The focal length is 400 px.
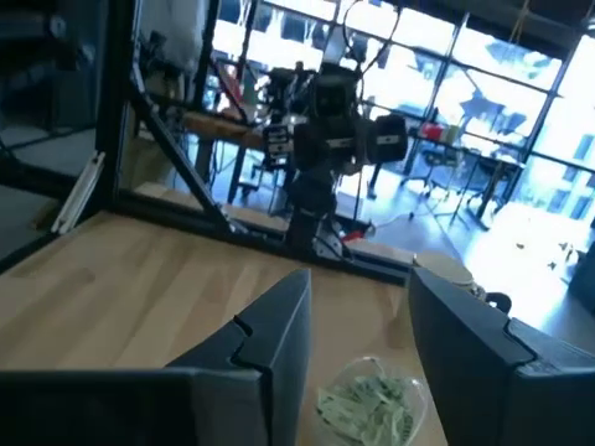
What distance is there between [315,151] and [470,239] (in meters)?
3.733

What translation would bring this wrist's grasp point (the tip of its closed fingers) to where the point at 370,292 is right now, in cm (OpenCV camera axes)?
(11.0, 10.6, 60.4)

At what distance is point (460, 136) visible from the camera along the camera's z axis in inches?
162.80

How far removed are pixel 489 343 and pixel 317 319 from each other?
0.550 m

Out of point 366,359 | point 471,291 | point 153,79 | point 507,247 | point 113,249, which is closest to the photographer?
point 366,359

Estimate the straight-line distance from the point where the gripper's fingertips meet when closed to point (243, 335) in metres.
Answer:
0.048

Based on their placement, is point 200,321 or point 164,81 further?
point 164,81

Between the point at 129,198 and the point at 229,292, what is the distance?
30.9 centimetres

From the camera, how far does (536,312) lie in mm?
2693

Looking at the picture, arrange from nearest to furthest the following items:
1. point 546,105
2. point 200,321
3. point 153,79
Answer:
point 200,321
point 153,79
point 546,105

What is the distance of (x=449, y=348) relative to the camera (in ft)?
0.260

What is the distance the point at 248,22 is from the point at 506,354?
4660 mm

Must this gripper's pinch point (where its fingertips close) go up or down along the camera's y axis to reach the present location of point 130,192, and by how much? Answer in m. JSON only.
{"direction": "up", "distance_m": 0.076}

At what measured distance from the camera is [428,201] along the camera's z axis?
453.7 centimetres

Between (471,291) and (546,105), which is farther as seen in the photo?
(546,105)

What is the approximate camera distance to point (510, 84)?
433.0 centimetres

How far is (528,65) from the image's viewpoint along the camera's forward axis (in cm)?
425.6

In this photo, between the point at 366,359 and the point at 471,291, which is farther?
the point at 471,291

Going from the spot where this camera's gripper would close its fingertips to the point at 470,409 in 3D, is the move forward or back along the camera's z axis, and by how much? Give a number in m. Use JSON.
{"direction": "back", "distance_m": 0.037}

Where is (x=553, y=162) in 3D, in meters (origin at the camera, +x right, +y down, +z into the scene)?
(2.959, -0.695, 4.426)

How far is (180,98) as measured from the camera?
183.7 centimetres

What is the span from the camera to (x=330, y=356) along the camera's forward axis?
20.89 inches

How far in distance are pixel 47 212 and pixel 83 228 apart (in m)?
0.084

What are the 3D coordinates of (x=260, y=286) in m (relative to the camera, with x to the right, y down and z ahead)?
(-0.056, 0.100, 0.645)

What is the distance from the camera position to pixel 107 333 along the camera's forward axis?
477 mm

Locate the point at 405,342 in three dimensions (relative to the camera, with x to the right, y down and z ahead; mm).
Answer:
(163, 179, 596)

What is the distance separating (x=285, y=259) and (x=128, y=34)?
17.43 inches
